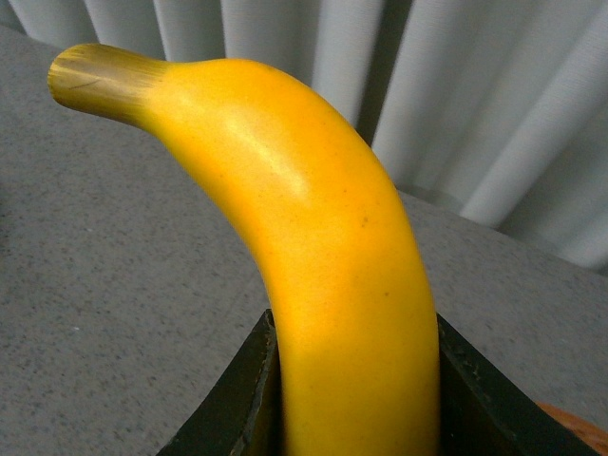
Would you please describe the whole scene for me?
A large, smooth yellow banana, which looks artificial, fills the middle of the view, with dark gripper fingers on either side of its lower end. Behind it is a speckled grey surface, with pale vertical folds or ridges along the top. Part of a rounded orange-brown object shows at the lower right corner.

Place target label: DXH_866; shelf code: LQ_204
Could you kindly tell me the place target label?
DXH_866

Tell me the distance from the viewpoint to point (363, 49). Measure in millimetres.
316 mm

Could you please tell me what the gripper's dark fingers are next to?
A yellow toy-like banana

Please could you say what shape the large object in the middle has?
Curved and elongated, with a narrower end

